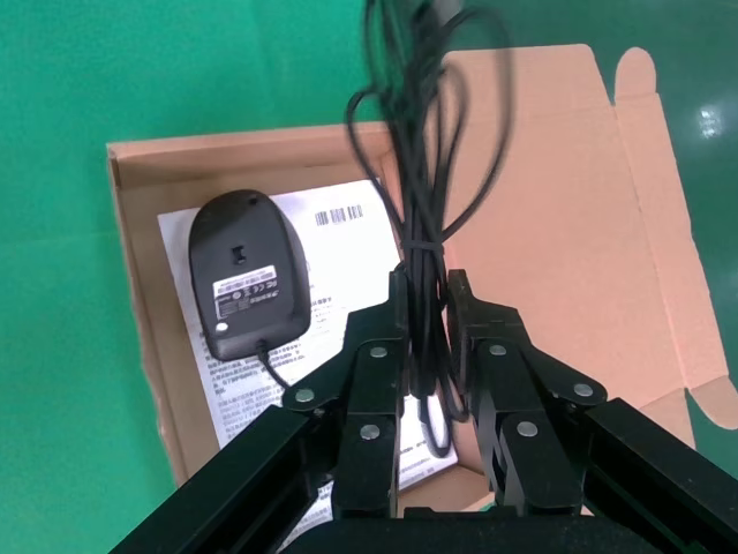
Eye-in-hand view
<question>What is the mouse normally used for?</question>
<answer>Moving a computer's cursor</answer>
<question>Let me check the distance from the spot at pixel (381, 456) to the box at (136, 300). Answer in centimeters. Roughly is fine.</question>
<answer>22</answer>
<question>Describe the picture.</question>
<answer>A black gripper holds a bundled black cable above an open cardboard box containing a computer mouse and a printed white sheet, on a green surface.</answer>
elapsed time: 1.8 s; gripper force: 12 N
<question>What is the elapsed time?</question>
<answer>The elapsed time is 1.8 s.</answer>
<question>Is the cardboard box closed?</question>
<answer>No, the cardboard box is open.</answer>
